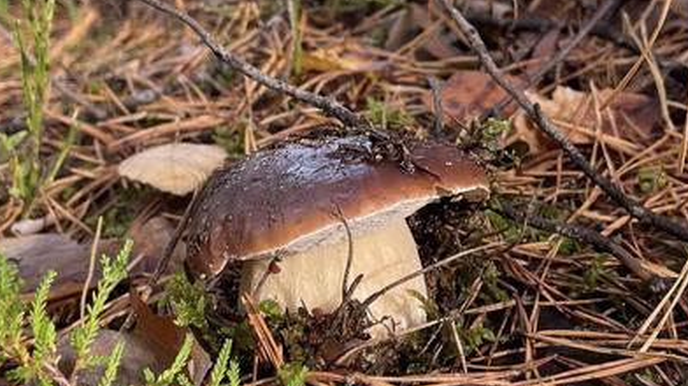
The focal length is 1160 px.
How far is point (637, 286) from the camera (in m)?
0.306
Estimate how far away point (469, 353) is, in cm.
29.1
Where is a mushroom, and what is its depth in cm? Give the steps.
Position in the image: (329, 225)
Edge pixels: (192, 239), (487, 190)
Span in pixels = sqrt((487 - 192)^2 + (239 - 190)^2) = 299 px
Real span: about 7.1 cm
Distance from the camera = focal length * real span / span in pixels = 1160 * 7.1 / 299 = 27.5 cm
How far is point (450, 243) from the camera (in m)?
0.310
